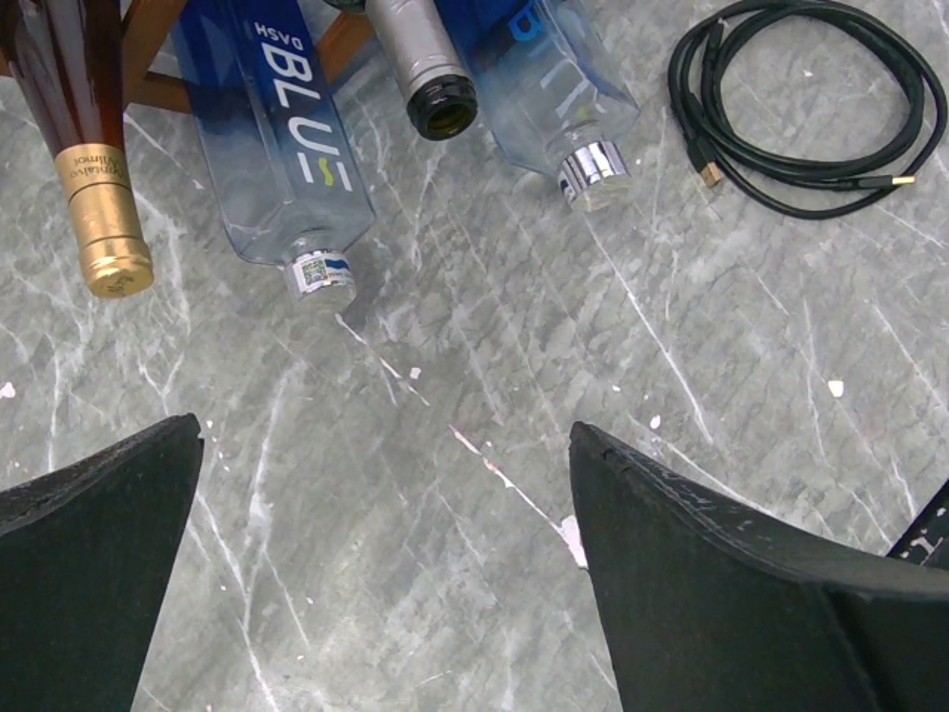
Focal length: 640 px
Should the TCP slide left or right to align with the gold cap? left
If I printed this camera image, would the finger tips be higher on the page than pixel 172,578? yes
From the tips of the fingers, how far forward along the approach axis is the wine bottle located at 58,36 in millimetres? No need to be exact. 211mm
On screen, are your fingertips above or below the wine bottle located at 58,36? below
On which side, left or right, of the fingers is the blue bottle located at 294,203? left
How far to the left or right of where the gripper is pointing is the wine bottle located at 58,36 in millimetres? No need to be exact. 154mm left
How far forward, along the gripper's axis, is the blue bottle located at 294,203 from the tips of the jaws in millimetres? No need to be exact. 171mm
